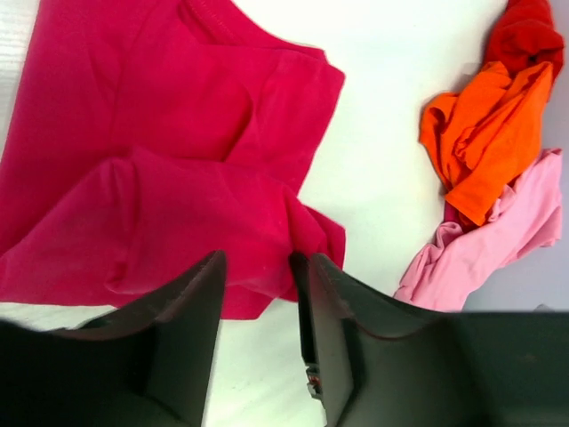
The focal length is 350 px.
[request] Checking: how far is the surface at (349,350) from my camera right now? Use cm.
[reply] 7.8 centimetres
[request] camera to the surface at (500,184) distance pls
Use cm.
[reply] 51.4 centimetres
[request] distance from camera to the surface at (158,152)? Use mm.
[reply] 248 millimetres
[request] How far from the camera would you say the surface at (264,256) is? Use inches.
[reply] 9.6 inches
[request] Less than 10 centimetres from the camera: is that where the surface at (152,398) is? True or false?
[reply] true
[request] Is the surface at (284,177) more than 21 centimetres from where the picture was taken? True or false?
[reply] true
